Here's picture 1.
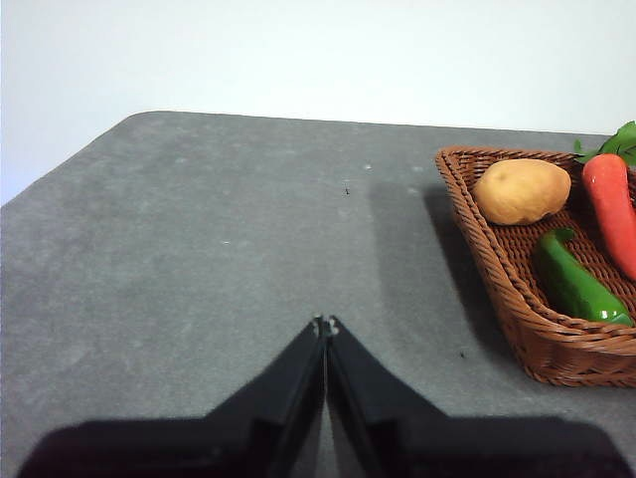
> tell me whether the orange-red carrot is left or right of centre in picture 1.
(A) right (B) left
A
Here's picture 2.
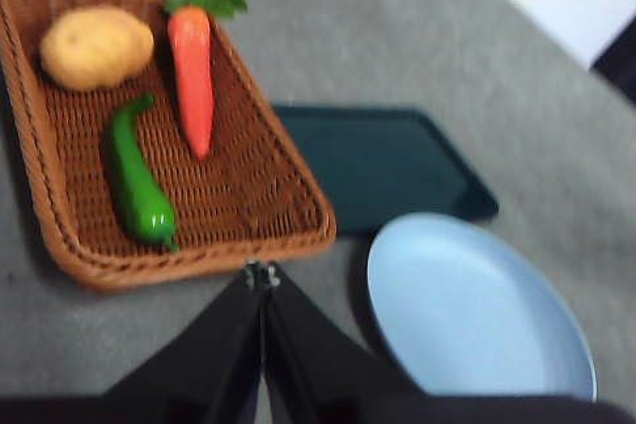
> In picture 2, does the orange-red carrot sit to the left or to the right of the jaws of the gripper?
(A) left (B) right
A
